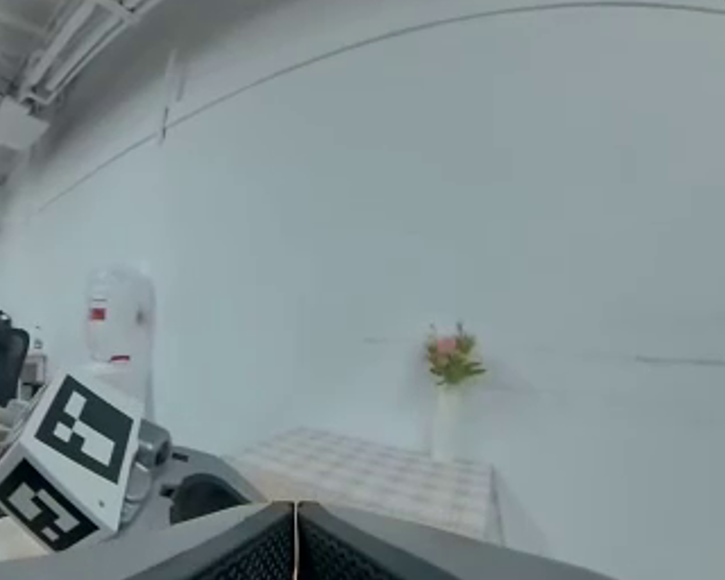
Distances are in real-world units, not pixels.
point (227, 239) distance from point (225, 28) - 1.16 m
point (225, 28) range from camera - 1.44 m
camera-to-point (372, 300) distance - 0.98 m
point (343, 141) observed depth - 1.08 m
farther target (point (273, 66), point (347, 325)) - point (273, 66)
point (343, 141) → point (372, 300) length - 0.52 m
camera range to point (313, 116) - 1.14 m
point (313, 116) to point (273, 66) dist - 0.37 m
